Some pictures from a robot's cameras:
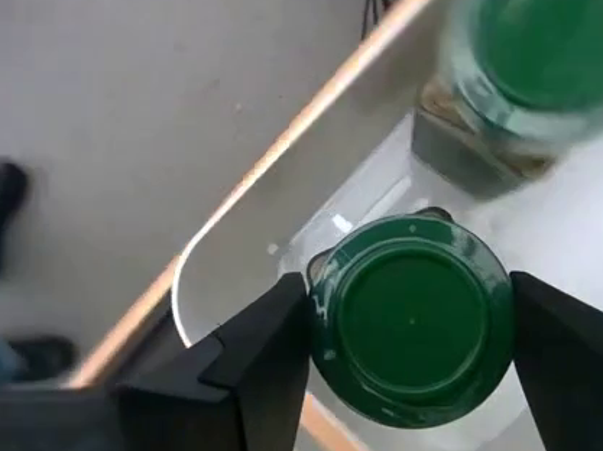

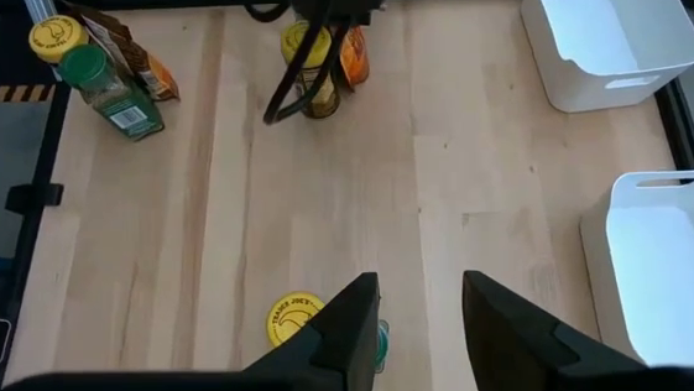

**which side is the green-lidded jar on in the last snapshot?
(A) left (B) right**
(A) left

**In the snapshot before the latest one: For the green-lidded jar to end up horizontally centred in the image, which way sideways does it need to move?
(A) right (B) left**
(B) left

